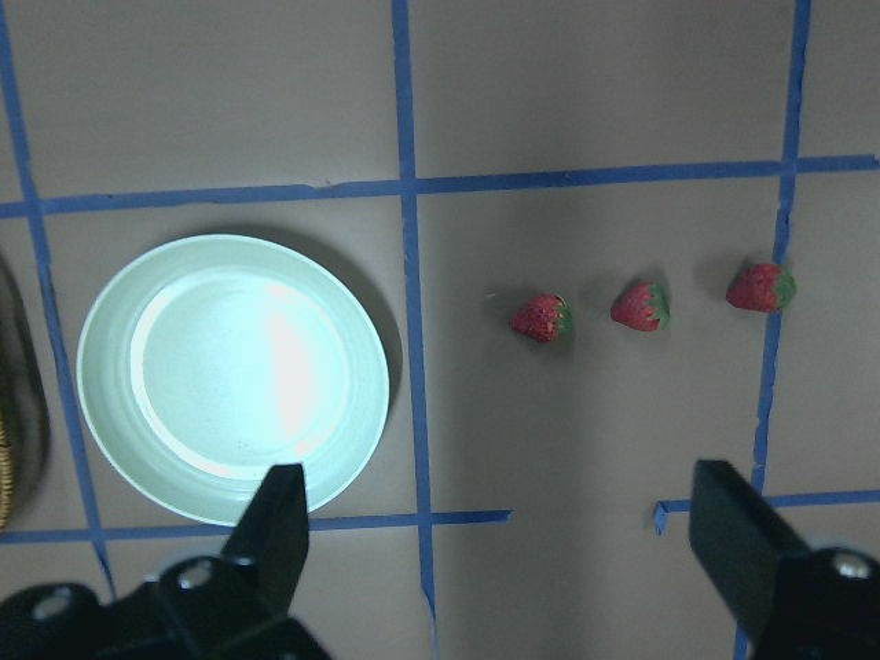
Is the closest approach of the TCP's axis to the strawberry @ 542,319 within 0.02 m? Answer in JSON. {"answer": false}
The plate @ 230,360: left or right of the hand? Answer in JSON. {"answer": "left"}
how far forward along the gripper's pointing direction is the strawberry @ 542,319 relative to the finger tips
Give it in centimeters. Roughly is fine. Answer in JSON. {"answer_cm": 24}
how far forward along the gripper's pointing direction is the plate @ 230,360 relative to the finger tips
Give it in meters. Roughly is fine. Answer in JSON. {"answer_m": 0.26}
